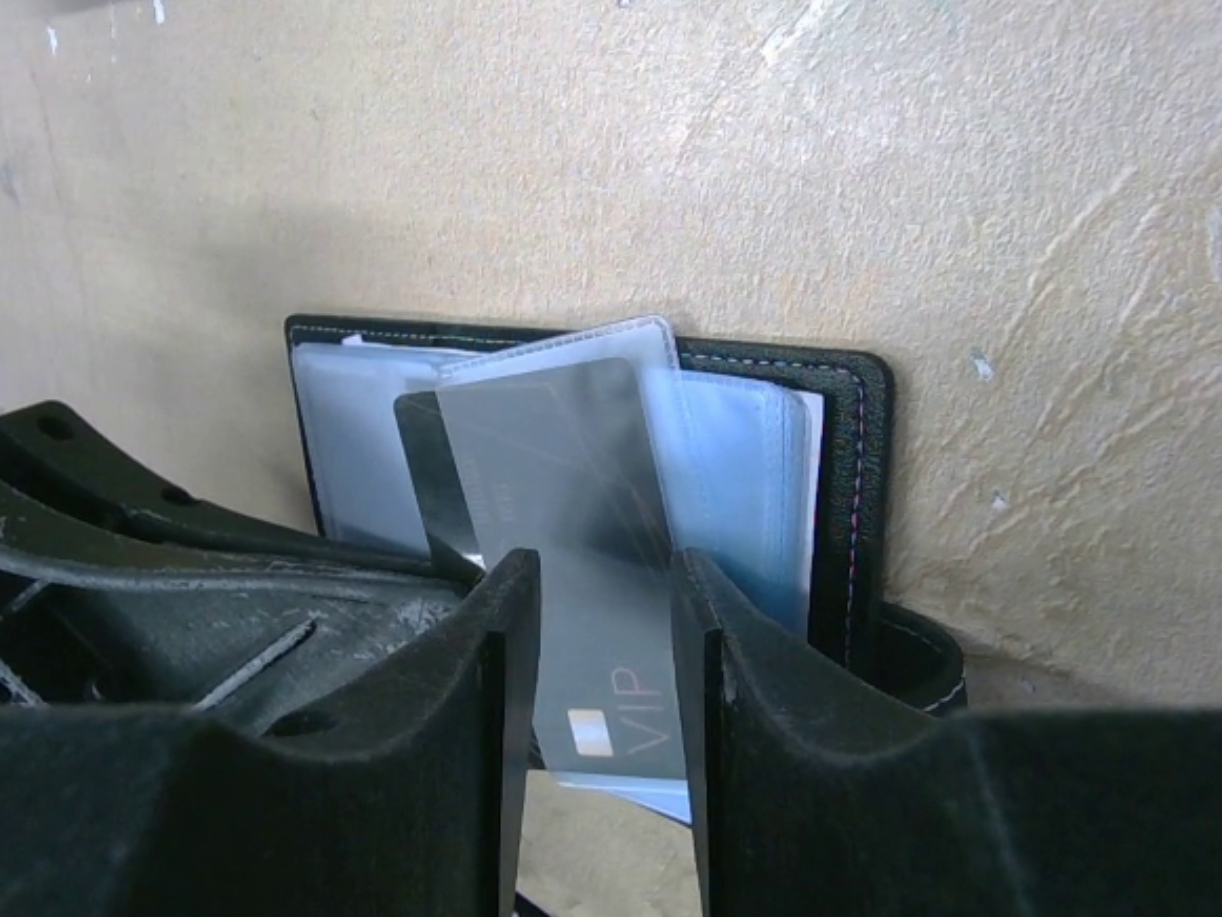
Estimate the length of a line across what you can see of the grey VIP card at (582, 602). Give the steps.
Actual span ~ 8.4 cm
Opposite edges: (535, 373), (618, 773)
Span in pixels = sqrt((618 - 535)**2 + (773 - 373)**2) = 409 px
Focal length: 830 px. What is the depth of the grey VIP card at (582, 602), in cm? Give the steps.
Distance from the camera = focal length * actual span / span in pixels = 830 * 8.4 / 409 = 17.0 cm
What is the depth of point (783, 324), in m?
0.130
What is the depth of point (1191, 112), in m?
0.090
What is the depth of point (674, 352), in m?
0.138
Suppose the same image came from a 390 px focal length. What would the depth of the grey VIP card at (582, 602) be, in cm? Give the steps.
Distance from the camera = focal length * actual span / span in pixels = 390 * 8.4 / 409 = 8.0 cm
